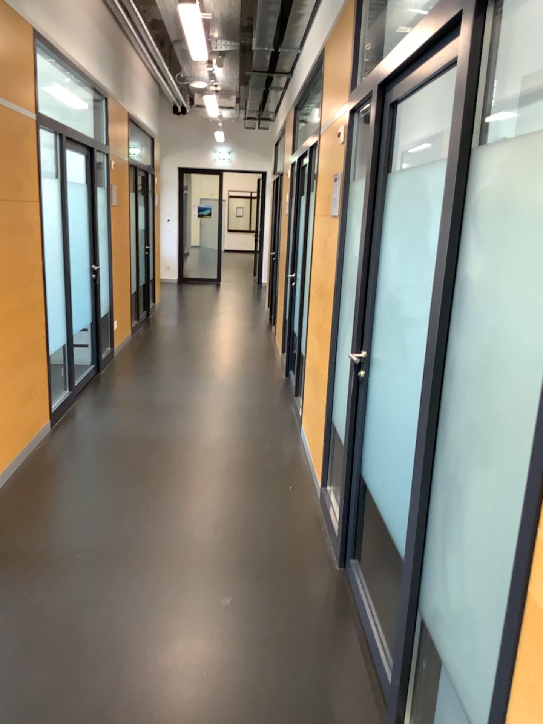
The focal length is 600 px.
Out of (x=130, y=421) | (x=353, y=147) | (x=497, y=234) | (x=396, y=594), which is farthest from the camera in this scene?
(x=130, y=421)

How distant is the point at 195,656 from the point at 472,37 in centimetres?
210

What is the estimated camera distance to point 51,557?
2.69m

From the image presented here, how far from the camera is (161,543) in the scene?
2861 mm

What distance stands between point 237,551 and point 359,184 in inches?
68.7

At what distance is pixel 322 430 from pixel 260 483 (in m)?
0.49

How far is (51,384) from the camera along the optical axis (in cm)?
443

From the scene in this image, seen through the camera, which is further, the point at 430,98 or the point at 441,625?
the point at 430,98

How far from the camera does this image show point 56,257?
4328 millimetres

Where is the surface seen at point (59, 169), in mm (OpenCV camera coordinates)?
(-1531, -1338, 4352)

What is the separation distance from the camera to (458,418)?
1.47 metres

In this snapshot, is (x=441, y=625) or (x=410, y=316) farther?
(x=410, y=316)

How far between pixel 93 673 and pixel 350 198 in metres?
2.03

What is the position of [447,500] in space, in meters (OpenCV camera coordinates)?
(0.45, 0.37, 1.51)

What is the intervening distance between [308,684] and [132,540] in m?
1.16

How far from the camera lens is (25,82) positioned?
3350 mm

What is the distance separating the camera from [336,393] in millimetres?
3184

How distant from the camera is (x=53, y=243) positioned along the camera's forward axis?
4246mm

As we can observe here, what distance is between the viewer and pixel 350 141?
2475 mm

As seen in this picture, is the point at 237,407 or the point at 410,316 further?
the point at 237,407

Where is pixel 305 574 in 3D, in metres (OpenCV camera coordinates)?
(0.16, 0.98, 2.67)

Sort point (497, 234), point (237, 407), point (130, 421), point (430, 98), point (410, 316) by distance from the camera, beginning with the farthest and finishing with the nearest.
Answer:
point (237, 407)
point (130, 421)
point (430, 98)
point (410, 316)
point (497, 234)

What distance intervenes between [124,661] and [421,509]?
48.1 inches
